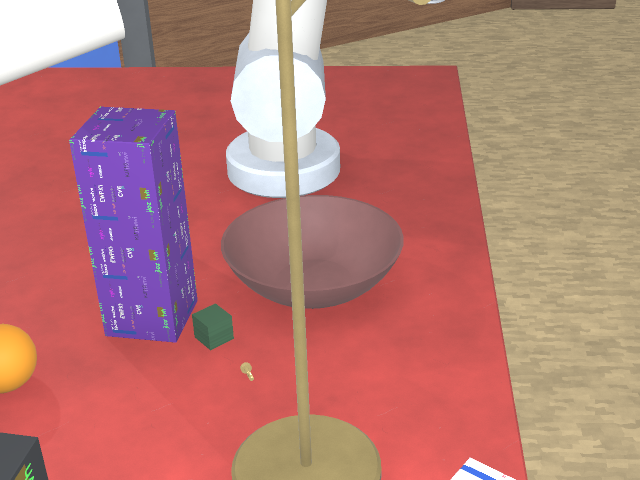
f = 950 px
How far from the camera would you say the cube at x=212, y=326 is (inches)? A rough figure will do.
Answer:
34 inches
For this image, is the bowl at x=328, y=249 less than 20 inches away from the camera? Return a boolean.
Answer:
false
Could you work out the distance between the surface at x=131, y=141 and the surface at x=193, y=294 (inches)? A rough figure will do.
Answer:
8 inches
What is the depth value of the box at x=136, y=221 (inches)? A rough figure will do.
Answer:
32 inches
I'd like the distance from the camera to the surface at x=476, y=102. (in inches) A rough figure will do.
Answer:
117 inches
